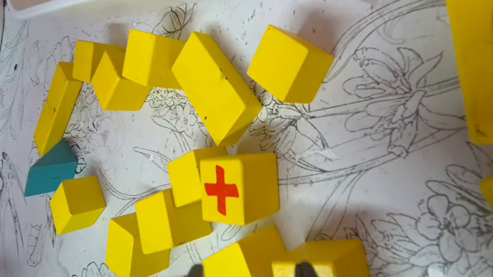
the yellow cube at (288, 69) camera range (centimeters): 14.6
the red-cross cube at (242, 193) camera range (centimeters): 15.4
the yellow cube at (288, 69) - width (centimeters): 3.4
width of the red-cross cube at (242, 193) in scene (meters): 0.037
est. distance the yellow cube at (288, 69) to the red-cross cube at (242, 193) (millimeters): 57
